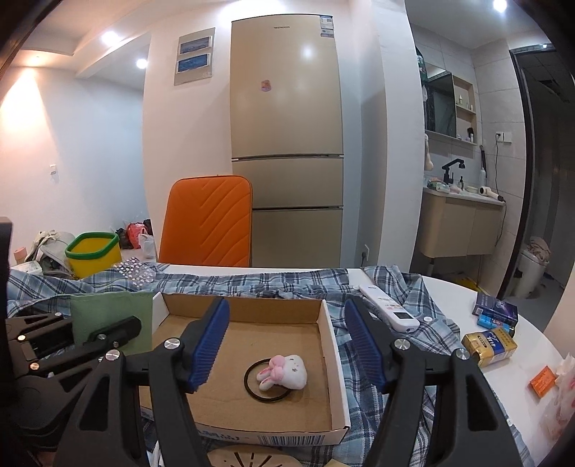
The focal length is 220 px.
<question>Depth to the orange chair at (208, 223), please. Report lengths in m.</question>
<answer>Close to 0.630 metres.</answer>
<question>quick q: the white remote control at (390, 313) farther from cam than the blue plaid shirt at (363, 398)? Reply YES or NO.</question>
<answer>YES.</answer>
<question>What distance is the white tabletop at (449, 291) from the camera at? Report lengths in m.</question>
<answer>Somewhere near 0.335 metres.</answer>
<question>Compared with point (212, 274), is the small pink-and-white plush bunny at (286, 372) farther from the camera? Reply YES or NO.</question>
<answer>NO.</answer>
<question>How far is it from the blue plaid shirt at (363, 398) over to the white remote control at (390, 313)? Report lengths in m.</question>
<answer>Looks like 0.121 metres.</answer>
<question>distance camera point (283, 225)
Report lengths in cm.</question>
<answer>About 106.8 centimetres from the camera.</answer>
